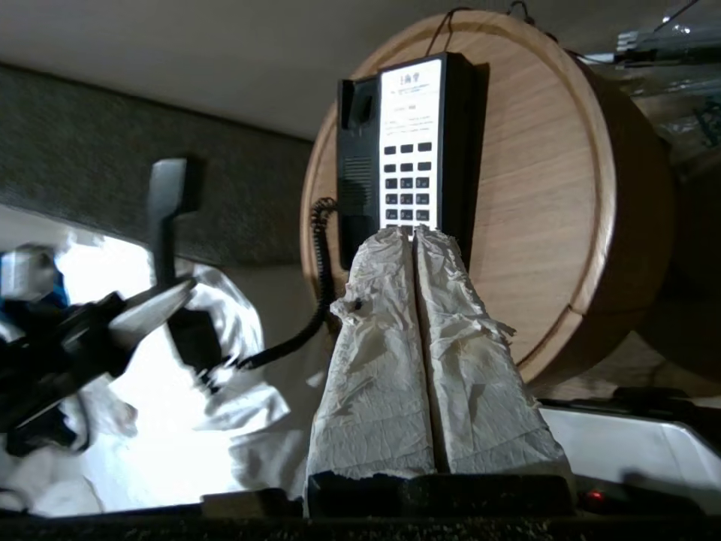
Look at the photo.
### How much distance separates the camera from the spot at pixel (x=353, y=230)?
51.9 centimeters

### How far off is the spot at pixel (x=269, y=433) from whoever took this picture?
90.7 centimeters

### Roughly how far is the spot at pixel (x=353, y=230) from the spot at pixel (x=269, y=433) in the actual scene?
54.8 centimeters

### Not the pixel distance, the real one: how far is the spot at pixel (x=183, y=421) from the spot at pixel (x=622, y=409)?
71.3 centimeters

